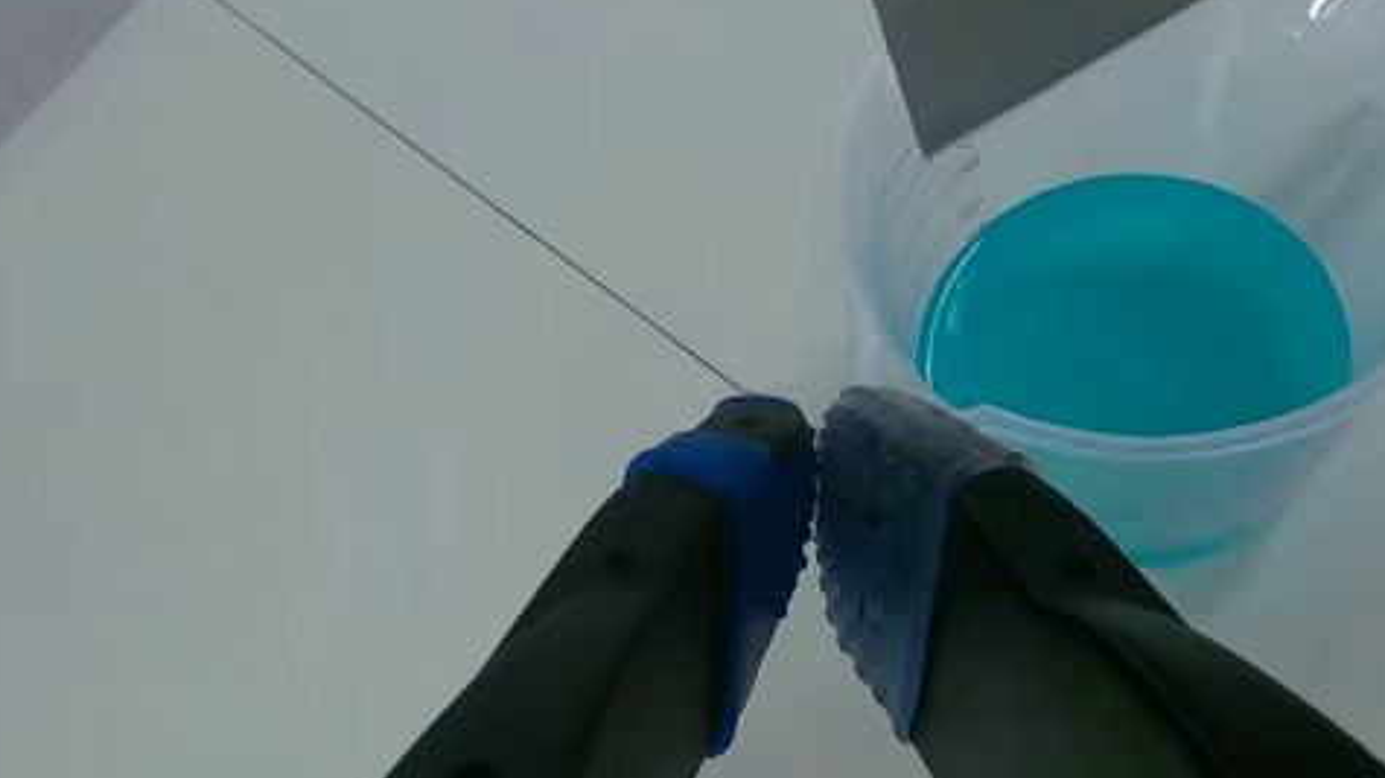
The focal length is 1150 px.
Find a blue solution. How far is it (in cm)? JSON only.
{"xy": [1129, 301], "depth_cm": 23.2}
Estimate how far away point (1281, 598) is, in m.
0.217
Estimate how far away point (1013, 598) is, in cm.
8.8
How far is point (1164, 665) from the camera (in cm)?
7.5
